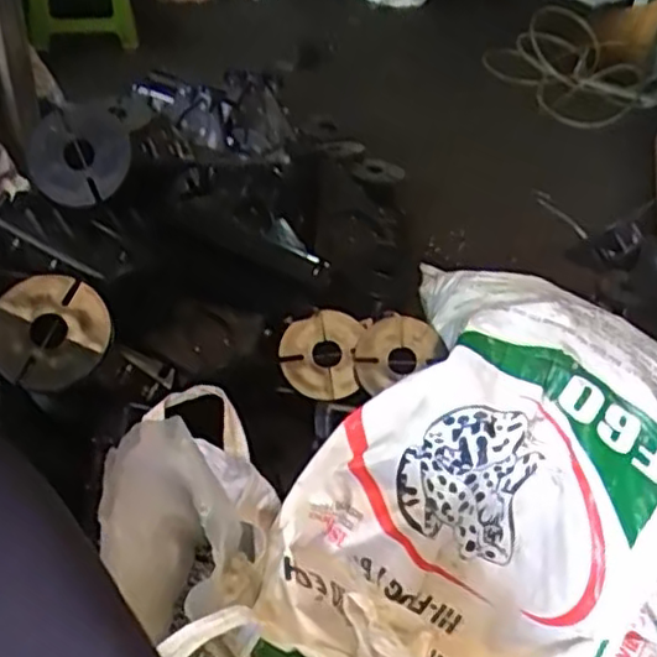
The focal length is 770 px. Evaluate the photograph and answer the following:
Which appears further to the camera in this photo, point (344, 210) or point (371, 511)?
point (344, 210)

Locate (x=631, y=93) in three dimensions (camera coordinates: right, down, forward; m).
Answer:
(0.883, -0.685, 2.234)

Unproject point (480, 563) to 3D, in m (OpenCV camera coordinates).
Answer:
(0.166, 0.257, 0.843)

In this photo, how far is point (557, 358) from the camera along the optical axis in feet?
2.729

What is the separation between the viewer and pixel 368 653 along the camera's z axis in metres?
0.602

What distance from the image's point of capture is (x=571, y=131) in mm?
2175

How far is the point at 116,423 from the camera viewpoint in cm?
82.4

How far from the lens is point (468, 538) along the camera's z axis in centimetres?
82.3

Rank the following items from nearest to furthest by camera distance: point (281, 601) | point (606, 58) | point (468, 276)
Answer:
point (281, 601) < point (468, 276) < point (606, 58)

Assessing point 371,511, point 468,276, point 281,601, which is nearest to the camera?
point 281,601

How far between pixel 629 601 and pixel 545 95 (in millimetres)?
1904

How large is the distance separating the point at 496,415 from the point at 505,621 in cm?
22.2

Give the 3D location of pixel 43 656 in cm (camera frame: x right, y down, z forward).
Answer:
(-11.1, 12.7, 30.2)

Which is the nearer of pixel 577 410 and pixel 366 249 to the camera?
pixel 577 410

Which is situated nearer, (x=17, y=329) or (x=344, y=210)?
(x=17, y=329)

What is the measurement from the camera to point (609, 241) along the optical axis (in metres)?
1.545

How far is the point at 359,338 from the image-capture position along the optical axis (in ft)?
3.221

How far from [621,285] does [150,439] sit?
1.028m

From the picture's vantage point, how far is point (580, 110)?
226.1 cm

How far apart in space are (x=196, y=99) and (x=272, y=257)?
2.232 ft

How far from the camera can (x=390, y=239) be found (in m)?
1.269

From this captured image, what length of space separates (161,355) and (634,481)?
554mm

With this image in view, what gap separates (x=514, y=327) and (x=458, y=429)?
144 mm
